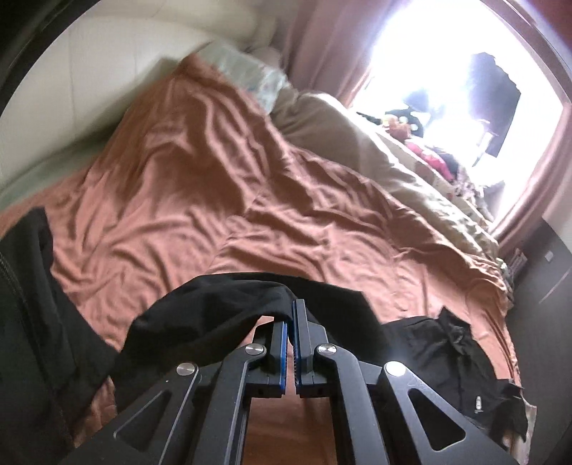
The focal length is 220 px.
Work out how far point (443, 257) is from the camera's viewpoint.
Point (443, 257) sits about 62.6 centimeters away.
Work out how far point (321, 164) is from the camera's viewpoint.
Point (321, 164) sits about 65.0 centimeters away.
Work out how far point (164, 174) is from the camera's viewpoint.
Point (164, 174) sits about 38.5 centimeters away.
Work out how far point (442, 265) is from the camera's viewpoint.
Point (442, 265) sits about 62.7 centimeters away.
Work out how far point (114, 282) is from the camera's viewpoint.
Point (114, 282) sits about 22.6 centimeters away.
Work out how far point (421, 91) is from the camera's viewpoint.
Point (421, 91) sits about 124.0 centimeters away.
